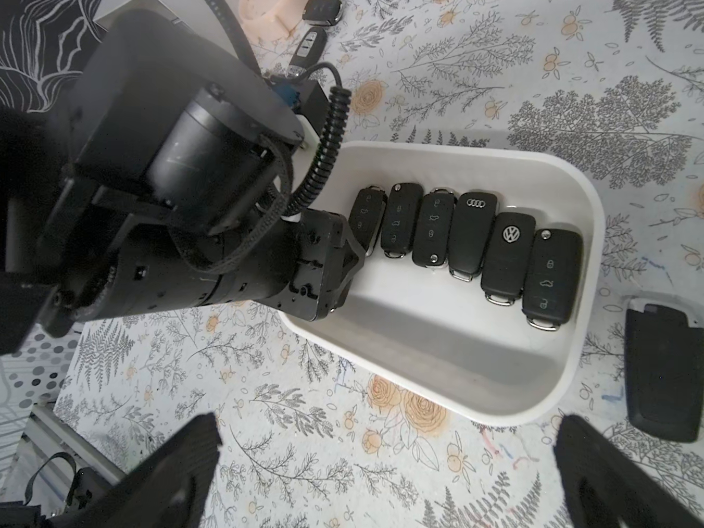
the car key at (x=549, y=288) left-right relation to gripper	Right.
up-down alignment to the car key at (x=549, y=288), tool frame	55 millimeters down.
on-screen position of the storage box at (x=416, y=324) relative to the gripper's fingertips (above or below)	Above.
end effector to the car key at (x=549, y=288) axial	146 millimeters.
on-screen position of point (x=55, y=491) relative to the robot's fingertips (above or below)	Below.
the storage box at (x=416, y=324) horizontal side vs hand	Right.
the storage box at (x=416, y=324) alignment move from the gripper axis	25 millimeters to the right / 114 millimeters down.
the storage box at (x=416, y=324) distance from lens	305 millimeters.
